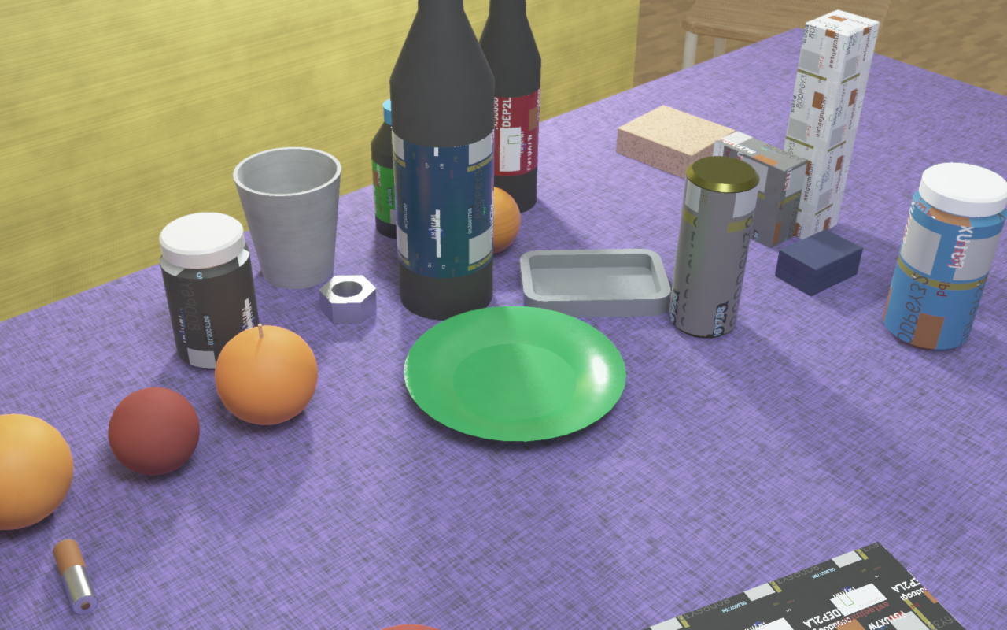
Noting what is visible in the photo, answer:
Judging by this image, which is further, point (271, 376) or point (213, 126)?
point (213, 126)

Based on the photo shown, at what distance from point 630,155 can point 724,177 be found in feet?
1.075

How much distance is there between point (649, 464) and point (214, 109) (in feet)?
2.396

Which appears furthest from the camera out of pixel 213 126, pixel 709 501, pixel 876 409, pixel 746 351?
pixel 213 126

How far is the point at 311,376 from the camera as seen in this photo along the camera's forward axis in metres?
0.744

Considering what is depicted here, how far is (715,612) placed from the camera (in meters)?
0.551

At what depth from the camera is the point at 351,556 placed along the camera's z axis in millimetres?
661

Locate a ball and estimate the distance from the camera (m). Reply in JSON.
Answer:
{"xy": [153, 431], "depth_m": 0.683}

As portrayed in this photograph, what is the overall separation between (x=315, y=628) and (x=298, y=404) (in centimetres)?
17.2

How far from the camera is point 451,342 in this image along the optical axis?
82.5cm

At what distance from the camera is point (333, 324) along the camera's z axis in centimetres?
86.1

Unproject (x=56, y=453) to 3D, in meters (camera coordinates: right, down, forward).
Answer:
(-0.270, 0.083, 0.661)

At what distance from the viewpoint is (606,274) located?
921 millimetres

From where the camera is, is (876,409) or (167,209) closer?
(876,409)

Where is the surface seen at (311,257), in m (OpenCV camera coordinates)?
(-0.155, -0.047, 0.886)

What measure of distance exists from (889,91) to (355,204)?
0.643m

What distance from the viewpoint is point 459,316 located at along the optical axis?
0.847 metres

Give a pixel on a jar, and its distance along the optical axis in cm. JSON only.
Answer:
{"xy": [207, 284], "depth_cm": 76.3}

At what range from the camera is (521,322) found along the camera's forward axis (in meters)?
0.847
